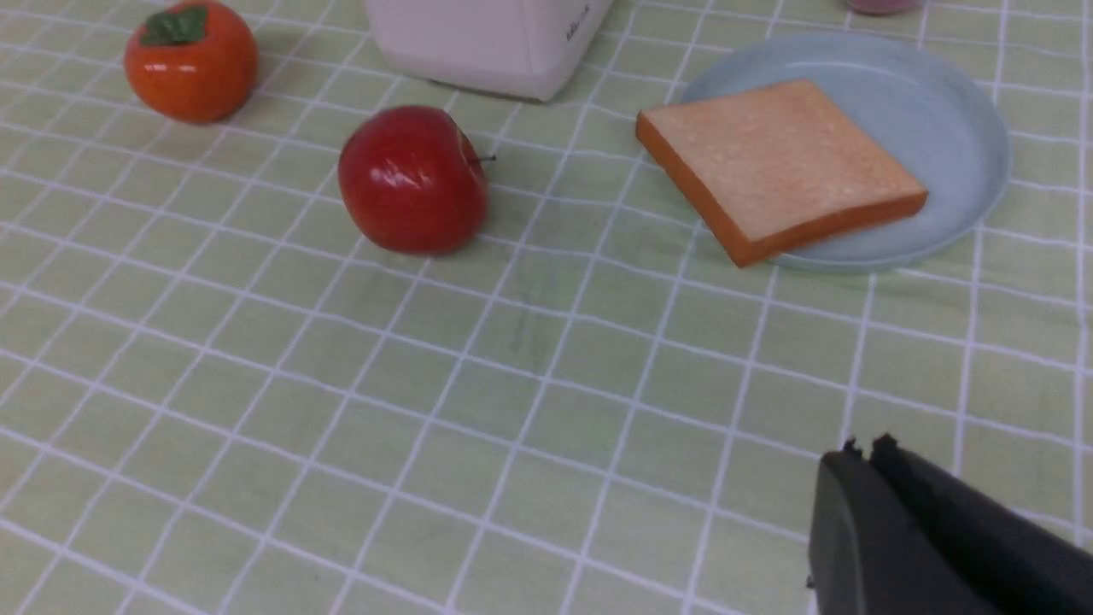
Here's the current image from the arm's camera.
Please provide the camera-relative position of the orange persimmon as an (x, y, z) triple in inches, using the convention x right, y down, z forward.

(-9.6, -7.0, 20.2)

From the gripper camera's point of view, where exactly is the red apple? Please answer with x, y, z in inches using the axes x right, y down, z forward.

(-3.1, -3.0, 15.8)

